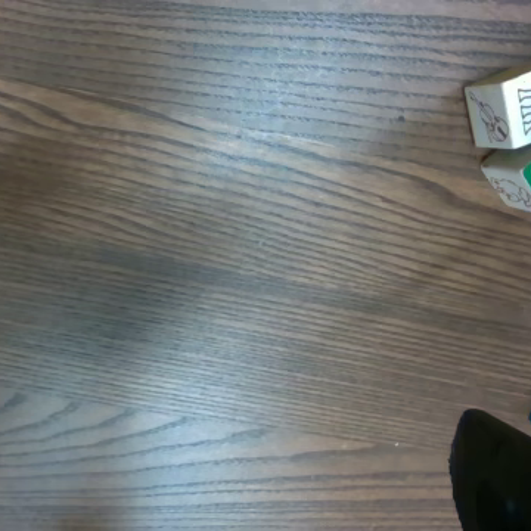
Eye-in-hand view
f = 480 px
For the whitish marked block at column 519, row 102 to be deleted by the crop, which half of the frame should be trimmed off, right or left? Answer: right
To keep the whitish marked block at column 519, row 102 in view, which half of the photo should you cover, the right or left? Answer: left
